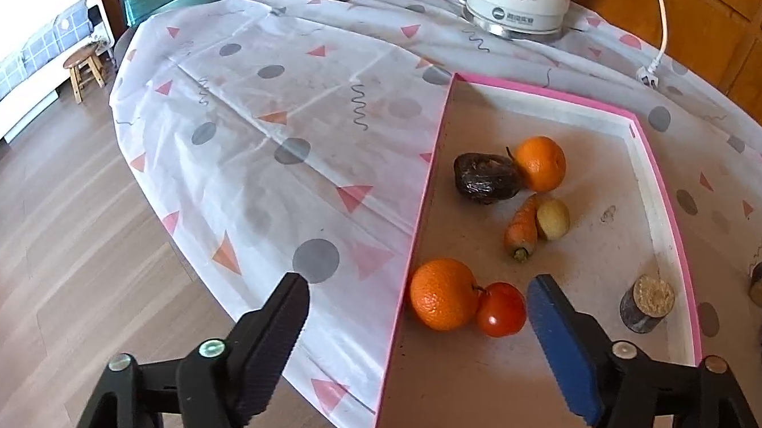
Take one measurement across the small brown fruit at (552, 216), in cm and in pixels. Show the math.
True size ≈ 2.8 cm
Edge pixels: (550, 197), (556, 240)
Size in pixels = √((556 − 550)² + (240 − 197)²) = 43 px
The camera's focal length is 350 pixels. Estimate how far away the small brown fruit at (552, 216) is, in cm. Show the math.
Distance = focal length × true size ÷ size in pixels = 350 × 2.8 ÷ 43 = 22.8 cm
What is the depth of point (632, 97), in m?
0.335
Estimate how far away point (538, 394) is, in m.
0.160
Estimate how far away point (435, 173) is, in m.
0.247
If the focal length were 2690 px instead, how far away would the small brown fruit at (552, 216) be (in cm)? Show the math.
Distance = focal length × true size ÷ size in pixels = 2690 × 2.8 ÷ 43 = 175.2 cm
